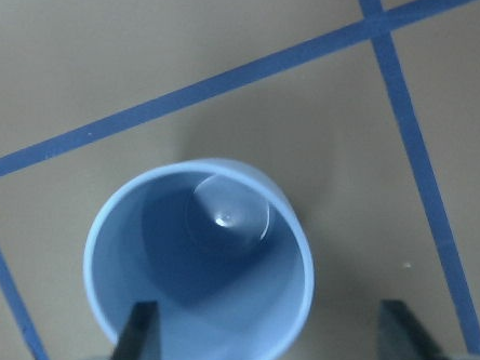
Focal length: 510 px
Ignoring sideways offset, the pale blue cup at (201, 237) is ahead of the fingertips along the gripper's axis by 12.2 centimetres.
In the photo, the pale blue cup at (201, 237) is found to the left of the gripper.
